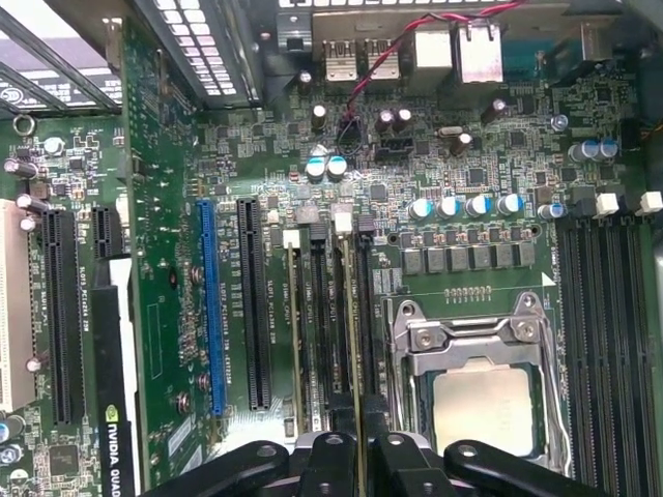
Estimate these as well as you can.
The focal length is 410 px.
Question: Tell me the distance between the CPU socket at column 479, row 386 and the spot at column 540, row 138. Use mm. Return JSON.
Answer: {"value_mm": 117}

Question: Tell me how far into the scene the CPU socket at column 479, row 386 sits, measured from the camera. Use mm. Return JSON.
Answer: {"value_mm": 179}

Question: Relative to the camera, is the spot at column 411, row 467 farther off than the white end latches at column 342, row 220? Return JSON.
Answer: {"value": false}

